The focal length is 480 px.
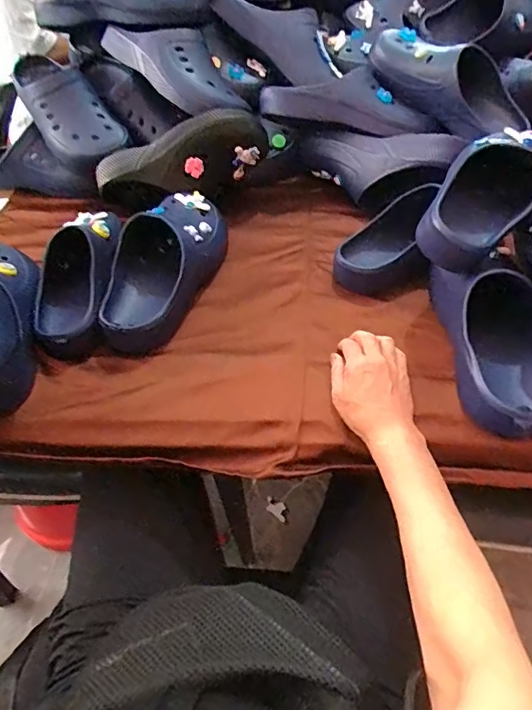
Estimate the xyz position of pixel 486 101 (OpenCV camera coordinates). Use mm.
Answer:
(330, -380, 724)

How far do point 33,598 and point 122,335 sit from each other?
0.749m

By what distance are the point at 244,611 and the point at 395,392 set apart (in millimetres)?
238

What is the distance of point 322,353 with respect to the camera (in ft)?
1.776

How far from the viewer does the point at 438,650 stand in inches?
12.76

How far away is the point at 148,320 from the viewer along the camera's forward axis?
0.570 m

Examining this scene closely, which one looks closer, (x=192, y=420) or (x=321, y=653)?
(x=321, y=653)

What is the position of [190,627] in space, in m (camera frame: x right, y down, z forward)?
(-0.058, 0.207, 0.367)

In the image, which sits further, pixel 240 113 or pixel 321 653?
pixel 240 113

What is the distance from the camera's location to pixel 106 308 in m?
0.590

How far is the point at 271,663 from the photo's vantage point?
1.069ft

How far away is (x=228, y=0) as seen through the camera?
0.886 metres

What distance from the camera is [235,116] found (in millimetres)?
737

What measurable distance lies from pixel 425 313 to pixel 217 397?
283mm

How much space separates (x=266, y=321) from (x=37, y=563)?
78.7 cm

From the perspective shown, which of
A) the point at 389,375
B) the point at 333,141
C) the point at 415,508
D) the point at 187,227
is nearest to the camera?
the point at 415,508

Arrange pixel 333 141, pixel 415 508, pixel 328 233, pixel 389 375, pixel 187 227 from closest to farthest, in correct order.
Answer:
pixel 415 508 → pixel 389 375 → pixel 187 227 → pixel 328 233 → pixel 333 141

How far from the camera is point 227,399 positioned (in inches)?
20.27

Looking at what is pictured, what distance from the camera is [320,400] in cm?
50.5

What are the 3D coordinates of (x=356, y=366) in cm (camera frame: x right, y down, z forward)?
(9.1, 1.2, 48.5)

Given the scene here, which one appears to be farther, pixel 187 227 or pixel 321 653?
pixel 187 227

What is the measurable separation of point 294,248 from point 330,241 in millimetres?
54

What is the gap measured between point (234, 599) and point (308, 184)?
0.677m
